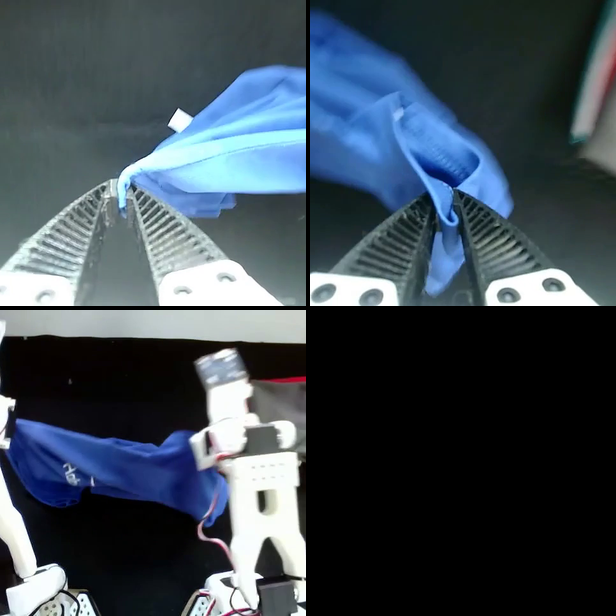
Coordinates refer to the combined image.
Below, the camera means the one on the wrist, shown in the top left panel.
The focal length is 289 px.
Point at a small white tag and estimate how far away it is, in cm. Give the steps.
Position in the image: (179, 119)
Edge pixels: (174, 130), (185, 112)
Span in pixels = √((185 − 174)² + (130 − 112)²) = 21 px
Actual span ≈ 2.1 cm
Depth = focal length × actual span / span in pixels = 289 × 2.1 / 21 = 28.9 cm
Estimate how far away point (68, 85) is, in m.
0.319
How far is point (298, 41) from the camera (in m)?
0.281
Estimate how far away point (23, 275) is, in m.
0.078
